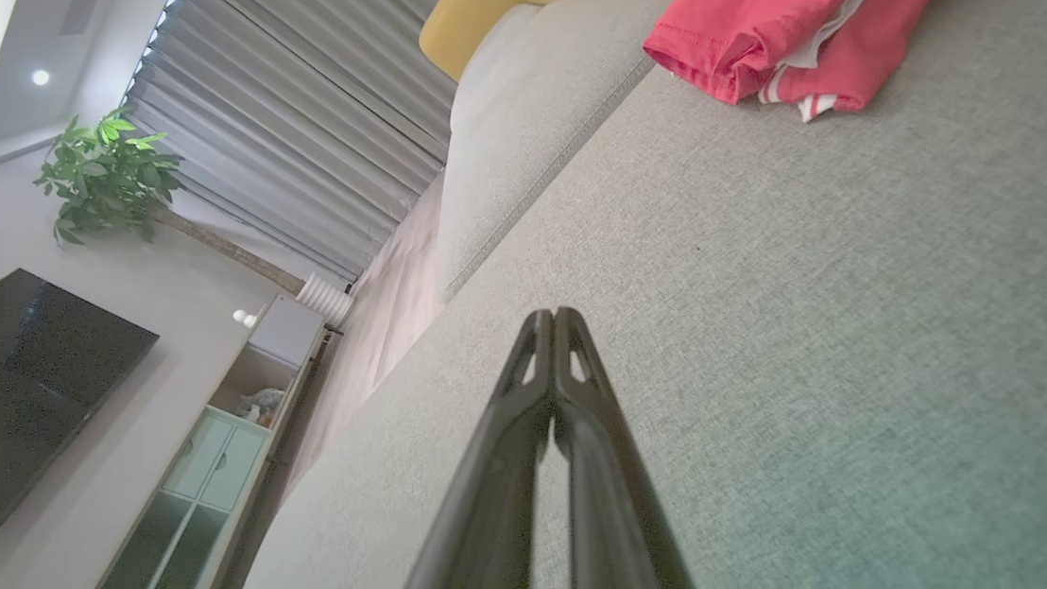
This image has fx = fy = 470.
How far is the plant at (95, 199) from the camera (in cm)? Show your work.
Physical size ≈ 75.6 cm
Endpoints: (70, 242), (135, 135)
Apparent size = √((135 − 70)² + (242 − 135)²) = 125 px
Distance from the camera = focal length × physical size / apparent size = 470 × 75.6 / 125 = 284.3 cm
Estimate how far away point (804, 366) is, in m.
0.146
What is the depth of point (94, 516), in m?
1.820
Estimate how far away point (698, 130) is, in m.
0.256
